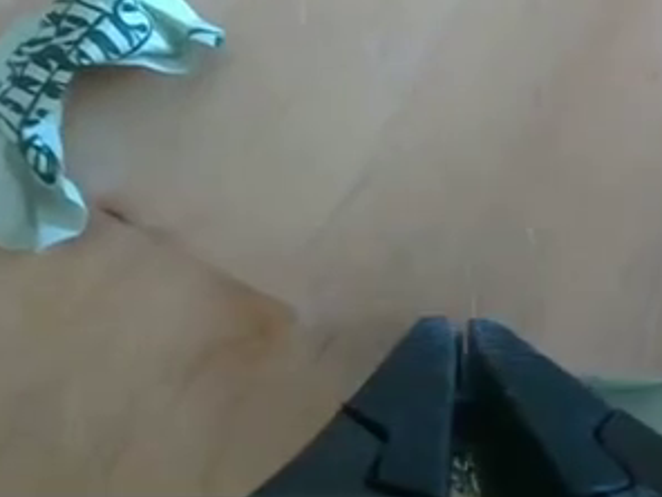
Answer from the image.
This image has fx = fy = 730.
Prompt: Pick the farther one: the surface at (582,175) or the surface at (443,363).
Response: The surface at (582,175)

Prompt: Tell me how far it is between the surface at (430,81) and the surface at (153,19).
Response: 4.2 cm

Prompt: What's the distance from my viewpoint to the surface at (153,19)?
Response: 10.5 cm

